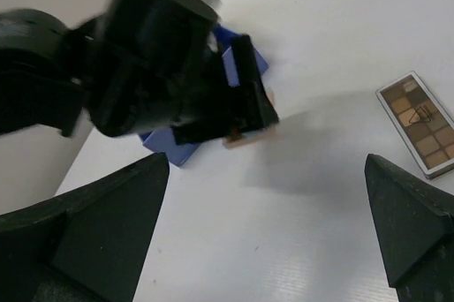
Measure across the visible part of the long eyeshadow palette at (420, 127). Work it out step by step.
Physical size ~ 5.2 cm
Edge pixels: (402, 138), (446, 112)
Size in pixels = sqrt((446 - 402)**2 + (138 - 112)**2) = 51 px
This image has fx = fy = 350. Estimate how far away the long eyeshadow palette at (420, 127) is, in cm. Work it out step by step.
Depth = focal length * physical size / size in pixels = 350 * 5.2 / 51 = 35.7 cm
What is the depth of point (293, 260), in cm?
36.9
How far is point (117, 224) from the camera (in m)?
0.105
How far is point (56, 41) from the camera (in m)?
0.223
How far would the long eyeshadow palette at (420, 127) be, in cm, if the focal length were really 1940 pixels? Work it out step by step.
Depth = focal length * physical size / size in pixels = 1940 * 5.2 / 51 = 197.8 cm
